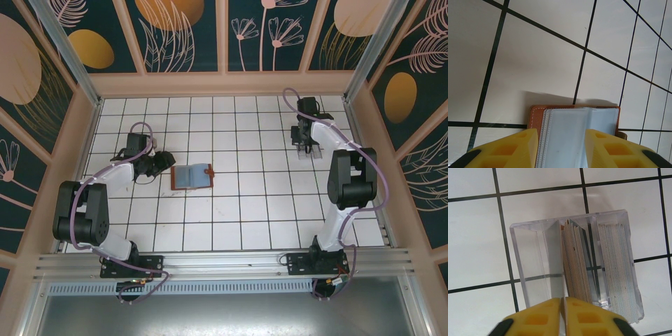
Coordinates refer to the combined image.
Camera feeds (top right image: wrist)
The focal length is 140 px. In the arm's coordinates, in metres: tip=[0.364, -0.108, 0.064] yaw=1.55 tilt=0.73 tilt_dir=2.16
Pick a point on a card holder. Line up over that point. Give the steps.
Card holder: pixel (567, 120)
Spot straight below the gripper: (532, 118)
Gap right in the picture ≈ 0.044 m
Gap up in the picture ≈ -0.012 m
Picture right, in the arm's axes = (cos(yaw), sin(yaw)) = (cos(1.55), sin(1.55)) = (0.021, 1.000)
Picture up, in the arm's axes = (-sin(yaw), cos(yaw)) = (-1.000, 0.021)
Move = gap right × picture right + gap up × picture up = 0.044 × (0.021, 1.000) + (-0.012) × (-1.000, 0.021) = (0.013, 0.044) m
New position = tip + move = (0.364, -0.108) + (0.013, 0.044) = (0.377, -0.064) m
Length of the move = √(0.013² + 0.044²) = 0.046 m
Already lined up (within 0.02 m)? 0.046 ≥ 0.02, so no
